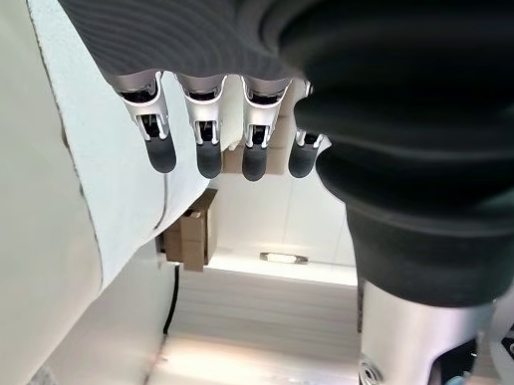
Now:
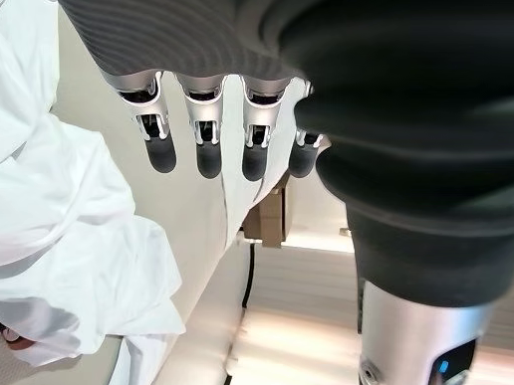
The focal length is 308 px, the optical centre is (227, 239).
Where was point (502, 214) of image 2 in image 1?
on the gripper
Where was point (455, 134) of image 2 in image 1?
on the gripper
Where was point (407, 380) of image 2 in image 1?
on the gripper
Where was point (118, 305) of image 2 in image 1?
out of view
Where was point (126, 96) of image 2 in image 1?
on the gripper
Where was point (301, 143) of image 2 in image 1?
on the gripper
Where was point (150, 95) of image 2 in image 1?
on the gripper
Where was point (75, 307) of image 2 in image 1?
out of view
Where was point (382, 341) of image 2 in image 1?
on the gripper
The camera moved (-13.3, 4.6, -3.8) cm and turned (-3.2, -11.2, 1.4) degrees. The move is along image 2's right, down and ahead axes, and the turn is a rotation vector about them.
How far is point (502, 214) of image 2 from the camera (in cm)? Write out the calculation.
Match in image 1: it moves with the camera, so can't triangulate
Estimated depth ≈ 4.4 cm
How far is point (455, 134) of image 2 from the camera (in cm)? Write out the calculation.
Match in image 1: it moves with the camera, so can't triangulate
Estimated depth ≈ 4.2 cm
